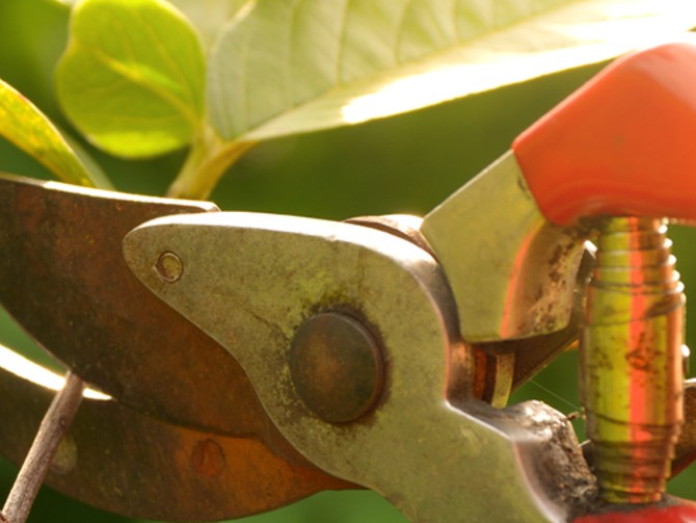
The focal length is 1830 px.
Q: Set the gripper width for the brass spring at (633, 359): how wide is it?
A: Something like 1.2 centimeters.
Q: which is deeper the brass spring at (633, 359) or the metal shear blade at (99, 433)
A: That's the metal shear blade.
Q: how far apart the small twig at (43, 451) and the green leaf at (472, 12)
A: ~7.8 centimeters
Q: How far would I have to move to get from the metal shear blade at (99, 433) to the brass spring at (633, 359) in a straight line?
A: 7.6 centimeters
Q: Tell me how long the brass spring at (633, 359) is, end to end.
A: My estimate is 3.2 centimeters.
